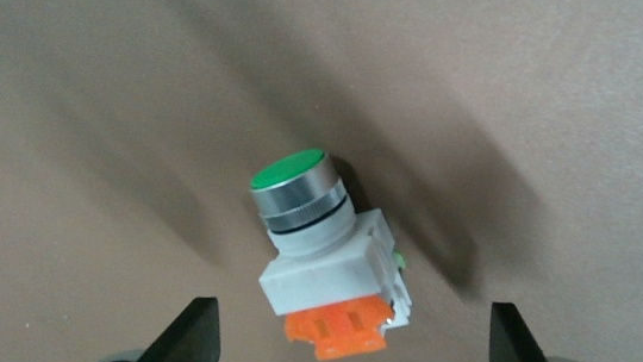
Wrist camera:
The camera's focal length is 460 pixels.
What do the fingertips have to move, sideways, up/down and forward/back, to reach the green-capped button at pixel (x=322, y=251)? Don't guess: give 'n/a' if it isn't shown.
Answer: Expressed in the hand's own frame, the displacement to the green-capped button at pixel (x=322, y=251) is 0.3 inches to the left, 1.4 inches up and 0.9 inches back.
